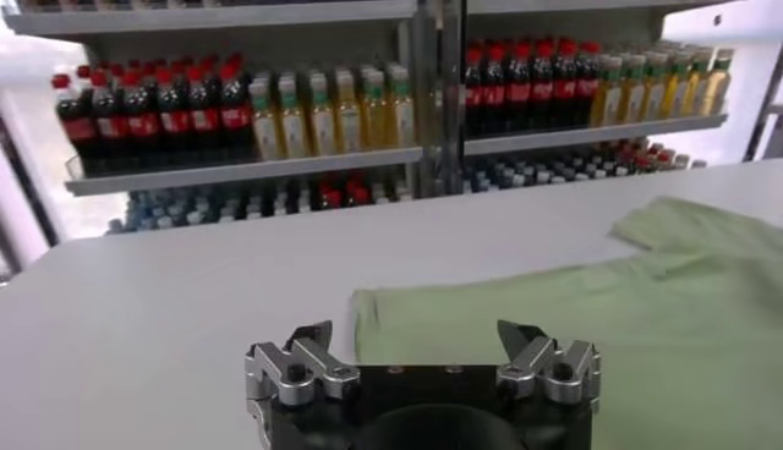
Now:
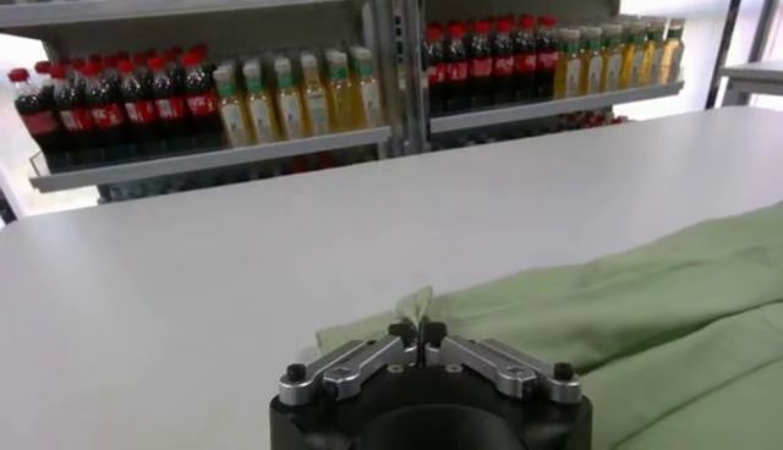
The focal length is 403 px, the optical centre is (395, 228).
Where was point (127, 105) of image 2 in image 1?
[163, 115]
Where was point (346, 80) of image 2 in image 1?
[381, 98]
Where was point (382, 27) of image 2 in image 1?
[417, 44]
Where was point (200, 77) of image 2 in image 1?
[235, 89]
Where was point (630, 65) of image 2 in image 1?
[673, 95]
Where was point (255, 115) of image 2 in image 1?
[287, 130]
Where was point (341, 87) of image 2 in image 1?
[376, 105]
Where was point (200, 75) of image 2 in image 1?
[235, 87]
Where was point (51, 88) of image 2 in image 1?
[91, 94]
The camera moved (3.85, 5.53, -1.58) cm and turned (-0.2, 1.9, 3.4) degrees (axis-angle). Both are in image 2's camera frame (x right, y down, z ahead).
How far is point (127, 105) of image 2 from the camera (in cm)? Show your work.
In image 1: (163, 115)
Lens distortion: small
Without the rotation = (163, 115) rotated by (0.2, -1.9, -3.4) degrees = (138, 126)
Shift in y = 126 − 105 = 21 px
Pixels from centre = 126 − 228 = -102 px
Depth = (focal length × move down − pixels from centre × move ahead) ÷ shift = (403 × 5.53 − (-102) × (-1.58)) ÷ 21 = (2228.59 − 161.16) ÷ 21 = 2067.43 ÷ 21 = 98.4 cm
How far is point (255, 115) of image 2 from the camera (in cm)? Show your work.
In image 1: (287, 130)
Lens distortion: small
Without the rotation = (287, 130) rotated by (0.2, -1.9, -3.4) degrees = (267, 135)
Shift in y = 135 − 115 = 20 px
Pixels from centre = 135 − 228 = -93 px
Depth = (focal length × move down − pixels from centre × move ahead) ÷ shift = (403 × 5.53 − (-93) × (-1.58)) ÷ 20 = (2228.59 − 146.94) ÷ 20 = 2081.65 ÷ 20 = 104.1 cm
